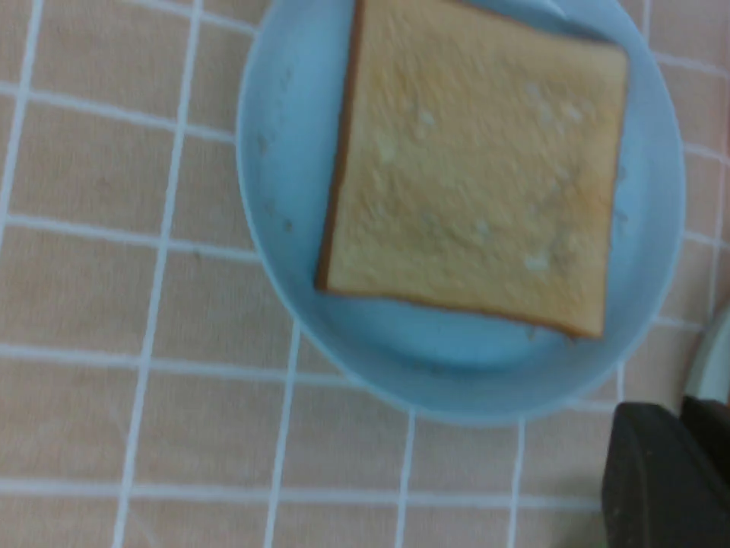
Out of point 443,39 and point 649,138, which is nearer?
point 443,39

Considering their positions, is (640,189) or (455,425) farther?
(640,189)

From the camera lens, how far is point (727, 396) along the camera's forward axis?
30.9 centimetres

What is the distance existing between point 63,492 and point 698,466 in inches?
7.66

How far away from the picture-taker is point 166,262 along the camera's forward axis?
23.8 centimetres

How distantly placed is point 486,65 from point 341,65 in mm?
56

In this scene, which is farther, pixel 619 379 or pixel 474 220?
pixel 619 379

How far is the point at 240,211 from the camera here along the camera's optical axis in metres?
0.25

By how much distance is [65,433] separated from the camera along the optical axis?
0.22m

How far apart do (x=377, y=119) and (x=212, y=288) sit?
0.08 m

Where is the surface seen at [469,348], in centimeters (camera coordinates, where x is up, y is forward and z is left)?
(-3.0, 26.9, -4.1)

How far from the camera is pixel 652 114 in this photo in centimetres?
29.8

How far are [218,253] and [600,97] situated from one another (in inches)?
6.60

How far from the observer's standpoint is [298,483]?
246 mm

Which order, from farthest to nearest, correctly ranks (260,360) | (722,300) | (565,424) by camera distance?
(722,300), (565,424), (260,360)

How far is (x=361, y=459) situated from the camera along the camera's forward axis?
0.834ft

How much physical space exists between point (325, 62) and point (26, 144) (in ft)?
0.34

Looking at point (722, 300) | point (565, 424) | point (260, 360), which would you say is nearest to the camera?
point (260, 360)

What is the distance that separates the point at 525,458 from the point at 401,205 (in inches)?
4.63

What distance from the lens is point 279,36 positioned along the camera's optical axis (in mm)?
244

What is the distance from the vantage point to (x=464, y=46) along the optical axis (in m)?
0.26

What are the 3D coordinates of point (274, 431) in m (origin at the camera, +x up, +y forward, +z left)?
(-0.056, 0.245, 0.032)

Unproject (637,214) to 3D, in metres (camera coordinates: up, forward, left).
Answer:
(0.027, 0.299, -0.121)
